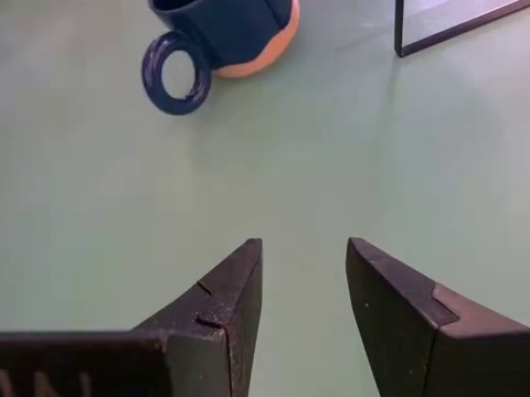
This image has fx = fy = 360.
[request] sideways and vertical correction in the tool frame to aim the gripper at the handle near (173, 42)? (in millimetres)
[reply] 94 mm to the left, 73 mm up
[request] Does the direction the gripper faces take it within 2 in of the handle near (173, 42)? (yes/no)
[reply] no
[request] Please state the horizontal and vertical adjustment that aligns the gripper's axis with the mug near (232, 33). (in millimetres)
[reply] 49 mm to the left, 80 mm up
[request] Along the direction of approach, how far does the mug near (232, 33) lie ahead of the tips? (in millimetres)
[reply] ~211 mm
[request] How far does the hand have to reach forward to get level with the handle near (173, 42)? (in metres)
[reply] ~0.207 m
